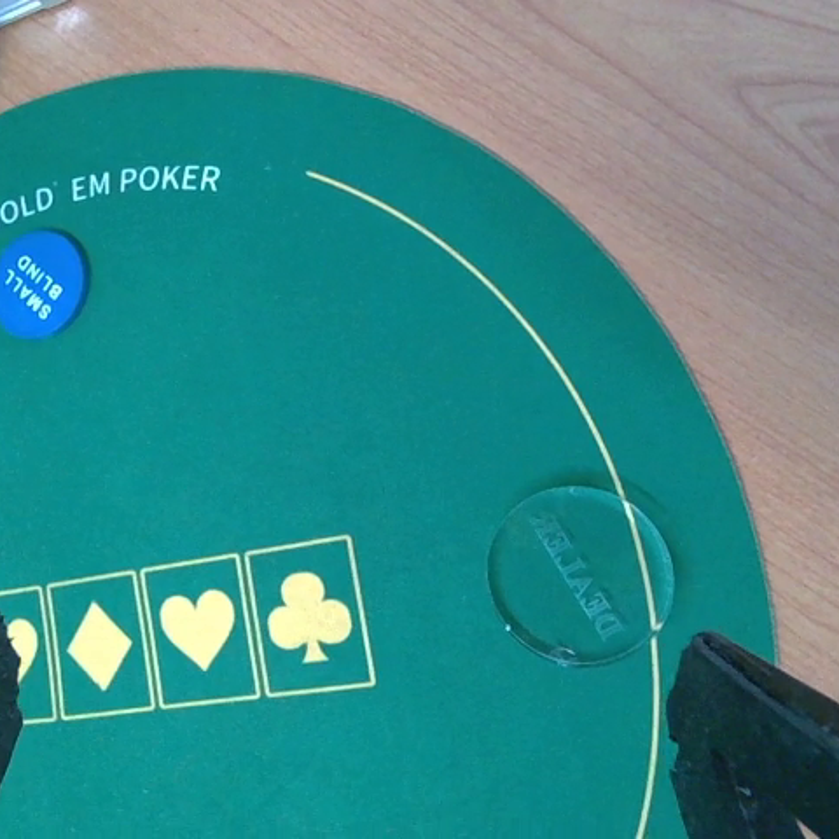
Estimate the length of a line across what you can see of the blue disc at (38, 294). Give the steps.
True span ≈ 4.8 cm
Opposite edges: (38, 231), (38, 338)
Span in pixels = 338 − 231 = 107 px
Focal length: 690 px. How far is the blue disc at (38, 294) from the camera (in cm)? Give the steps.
Depth = focal length × true span ÷ span in pixels = 690 × 4.8 ÷ 107 = 31.0 cm
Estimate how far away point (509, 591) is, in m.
0.24
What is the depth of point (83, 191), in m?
0.30
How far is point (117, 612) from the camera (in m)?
0.28
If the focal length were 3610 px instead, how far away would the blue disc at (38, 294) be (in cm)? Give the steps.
Depth = focal length × true span ÷ span in pixels = 3610 × 4.8 ÷ 107 = 161.9 cm
